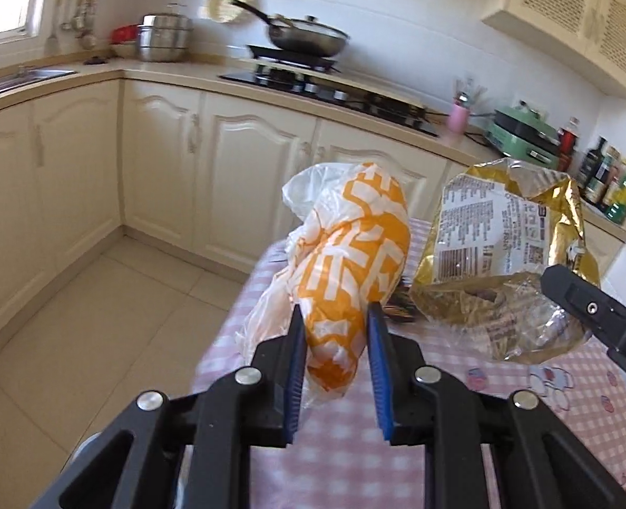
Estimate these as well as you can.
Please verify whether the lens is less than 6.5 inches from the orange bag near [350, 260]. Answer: Yes
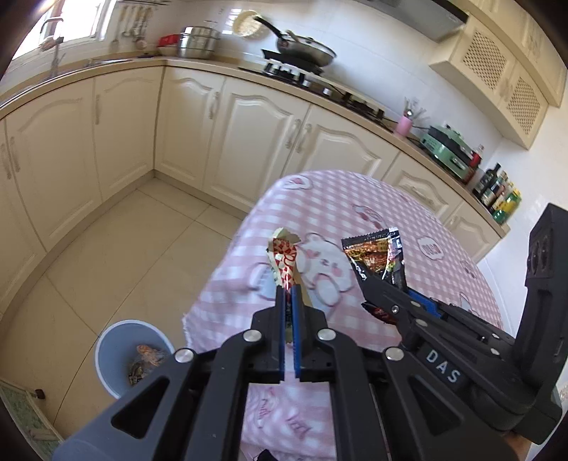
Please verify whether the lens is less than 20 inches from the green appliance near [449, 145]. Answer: No
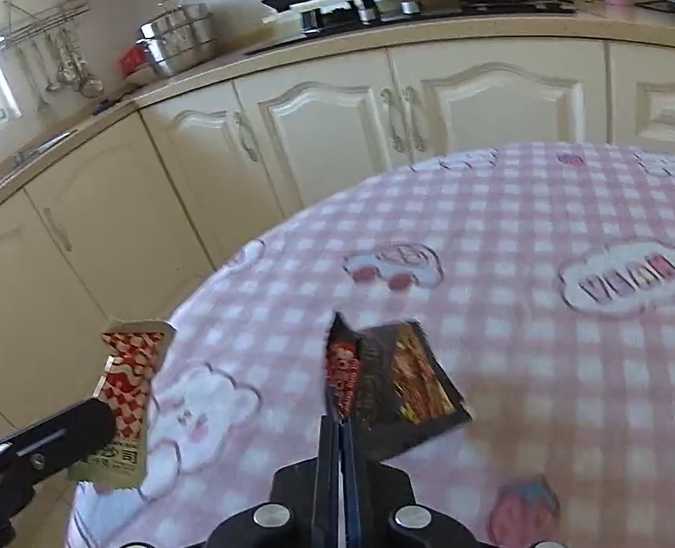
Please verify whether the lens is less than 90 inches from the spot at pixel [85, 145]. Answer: Yes
